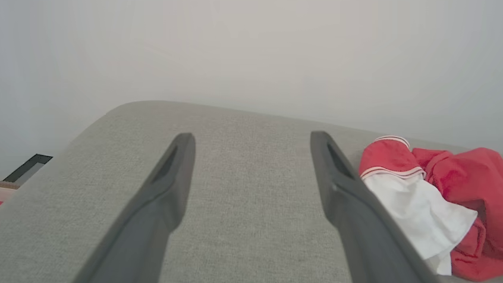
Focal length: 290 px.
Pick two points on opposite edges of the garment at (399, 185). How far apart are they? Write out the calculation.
True size ≈ 15.0 cm
Endpoints: (364, 149), (456, 244)
Size in the image = √((456 − 364)² + (244 − 149)²) = 132 px
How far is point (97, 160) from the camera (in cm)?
37.4
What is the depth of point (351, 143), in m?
0.471
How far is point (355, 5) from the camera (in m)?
0.612
